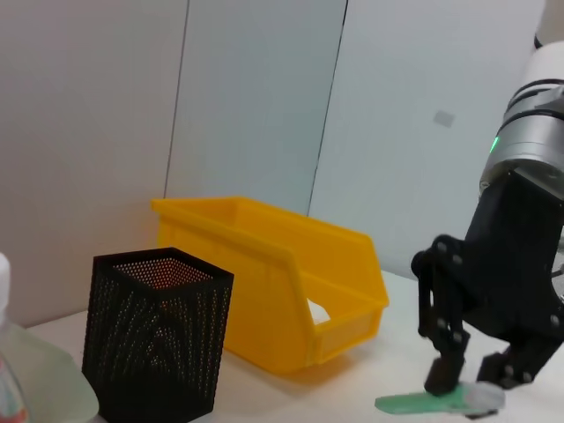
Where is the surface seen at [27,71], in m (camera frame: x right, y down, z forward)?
(-0.201, -0.116, 0.439)

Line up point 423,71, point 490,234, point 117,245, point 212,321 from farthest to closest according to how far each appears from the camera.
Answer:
point 423,71
point 117,245
point 212,321
point 490,234

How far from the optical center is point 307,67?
84.7cm

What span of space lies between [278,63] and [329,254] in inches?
12.79

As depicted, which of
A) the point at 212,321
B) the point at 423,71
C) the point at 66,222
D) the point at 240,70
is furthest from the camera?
the point at 423,71

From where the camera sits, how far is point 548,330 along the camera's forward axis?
294 millimetres

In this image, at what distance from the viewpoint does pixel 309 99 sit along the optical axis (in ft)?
2.90

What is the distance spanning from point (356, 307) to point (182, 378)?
0.23m

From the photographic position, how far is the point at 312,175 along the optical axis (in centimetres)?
96.7

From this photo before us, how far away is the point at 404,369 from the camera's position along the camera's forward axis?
54.8 cm

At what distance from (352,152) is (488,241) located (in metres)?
0.65

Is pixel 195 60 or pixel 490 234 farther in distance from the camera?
pixel 195 60

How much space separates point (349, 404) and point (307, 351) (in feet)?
0.20

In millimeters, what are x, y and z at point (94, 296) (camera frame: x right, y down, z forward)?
(-128, 58, 380)

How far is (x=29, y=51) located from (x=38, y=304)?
0.23m

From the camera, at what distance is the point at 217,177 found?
2.297 ft

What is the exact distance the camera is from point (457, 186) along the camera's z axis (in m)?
0.88

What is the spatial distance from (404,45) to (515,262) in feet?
2.17

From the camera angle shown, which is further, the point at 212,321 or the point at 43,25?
the point at 43,25

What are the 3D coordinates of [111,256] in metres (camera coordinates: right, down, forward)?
(-0.119, 0.031, 0.390)

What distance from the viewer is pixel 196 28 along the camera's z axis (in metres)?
0.60

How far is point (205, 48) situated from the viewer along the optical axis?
24.44 inches
